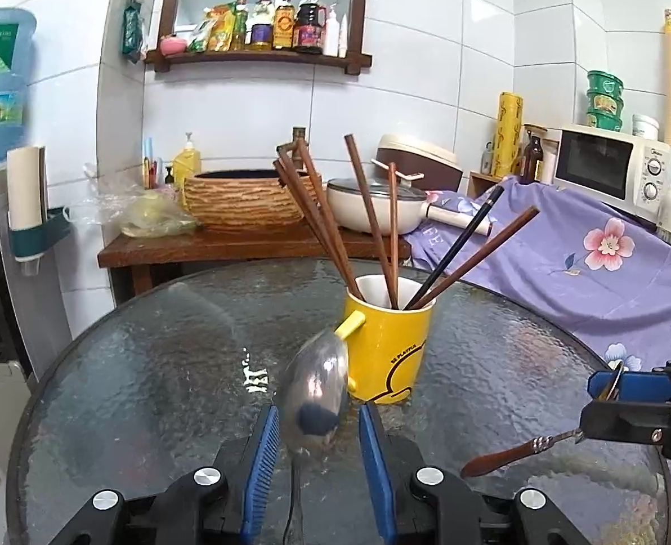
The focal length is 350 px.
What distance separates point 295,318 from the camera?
18.84 inches

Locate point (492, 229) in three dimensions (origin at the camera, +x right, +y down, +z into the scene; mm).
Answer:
(429, -128, 876)

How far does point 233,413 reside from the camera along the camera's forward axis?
0.294 metres

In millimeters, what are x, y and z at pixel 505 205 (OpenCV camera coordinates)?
(603, -256, 1114)

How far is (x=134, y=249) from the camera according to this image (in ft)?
2.407

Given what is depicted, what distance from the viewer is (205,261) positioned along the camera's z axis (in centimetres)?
86.3

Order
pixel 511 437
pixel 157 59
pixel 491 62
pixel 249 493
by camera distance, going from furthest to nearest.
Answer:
pixel 491 62, pixel 157 59, pixel 511 437, pixel 249 493

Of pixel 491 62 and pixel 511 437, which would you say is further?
pixel 491 62

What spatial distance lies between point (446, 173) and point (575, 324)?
0.647 metres

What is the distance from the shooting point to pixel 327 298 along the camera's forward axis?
55.1 centimetres

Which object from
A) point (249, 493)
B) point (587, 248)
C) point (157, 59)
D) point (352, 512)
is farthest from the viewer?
point (157, 59)

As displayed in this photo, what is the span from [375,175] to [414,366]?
3.318 ft

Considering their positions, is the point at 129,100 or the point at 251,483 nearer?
the point at 251,483

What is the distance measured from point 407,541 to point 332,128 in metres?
1.282

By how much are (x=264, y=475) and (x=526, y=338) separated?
1.691 ft

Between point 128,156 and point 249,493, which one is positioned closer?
point 249,493

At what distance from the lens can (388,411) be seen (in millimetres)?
316

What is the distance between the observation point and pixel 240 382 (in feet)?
1.106

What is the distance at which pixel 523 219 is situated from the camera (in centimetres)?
22.1

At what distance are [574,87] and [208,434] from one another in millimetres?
1520

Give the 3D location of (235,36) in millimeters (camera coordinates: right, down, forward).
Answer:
(-315, -801, 919)

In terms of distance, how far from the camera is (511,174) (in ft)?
3.926

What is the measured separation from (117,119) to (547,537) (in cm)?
110.4
